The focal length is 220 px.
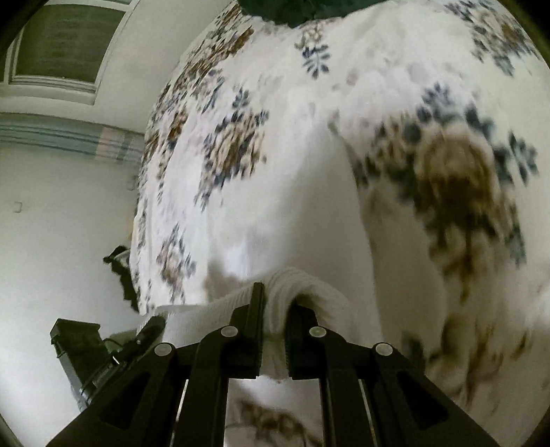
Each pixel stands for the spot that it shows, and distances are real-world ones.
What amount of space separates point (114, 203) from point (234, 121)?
5.316 feet

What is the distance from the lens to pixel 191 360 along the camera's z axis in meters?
0.063

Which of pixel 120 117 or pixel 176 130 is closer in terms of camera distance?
pixel 176 130

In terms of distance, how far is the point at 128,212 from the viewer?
152.0 cm

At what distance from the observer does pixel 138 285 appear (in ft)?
2.539

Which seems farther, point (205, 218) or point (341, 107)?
point (205, 218)

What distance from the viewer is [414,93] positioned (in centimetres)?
18.9

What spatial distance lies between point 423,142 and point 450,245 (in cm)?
11.5

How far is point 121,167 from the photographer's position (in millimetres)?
1526

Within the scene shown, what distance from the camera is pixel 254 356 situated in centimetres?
6.6

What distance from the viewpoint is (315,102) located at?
28.8cm

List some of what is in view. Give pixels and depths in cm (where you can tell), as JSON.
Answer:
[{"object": "bedspread", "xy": [344, 101], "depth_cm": 25.7}, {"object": "window", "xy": [61, 48]}]

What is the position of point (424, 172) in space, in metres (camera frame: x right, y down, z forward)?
(0.160, -0.056, 0.187)

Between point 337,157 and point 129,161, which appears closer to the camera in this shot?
point 337,157

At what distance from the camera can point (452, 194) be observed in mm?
165

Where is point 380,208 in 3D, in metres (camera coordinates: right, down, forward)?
(0.117, -0.017, 0.219)

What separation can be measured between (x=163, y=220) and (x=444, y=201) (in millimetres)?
677

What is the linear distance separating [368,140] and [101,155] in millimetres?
1906
